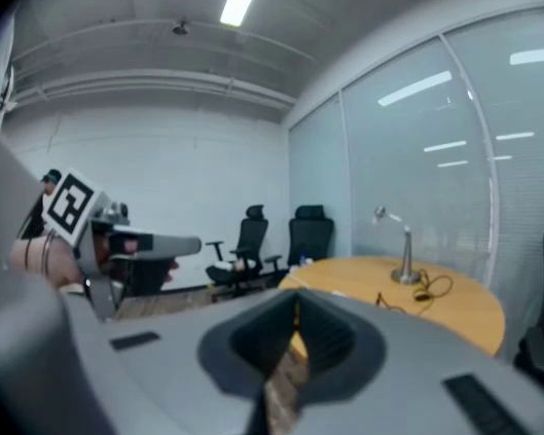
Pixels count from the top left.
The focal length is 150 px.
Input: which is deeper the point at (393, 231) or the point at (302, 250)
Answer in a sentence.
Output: My answer is the point at (302, 250).
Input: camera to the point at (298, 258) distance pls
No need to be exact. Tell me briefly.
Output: 1.6 m, roughly.
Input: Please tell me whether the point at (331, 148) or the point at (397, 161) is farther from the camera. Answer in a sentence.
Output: My answer is the point at (331, 148).
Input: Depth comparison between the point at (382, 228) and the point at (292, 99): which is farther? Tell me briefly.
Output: Farther: the point at (292, 99)
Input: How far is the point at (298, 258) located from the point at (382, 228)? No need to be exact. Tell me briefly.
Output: 0.9 m or so.
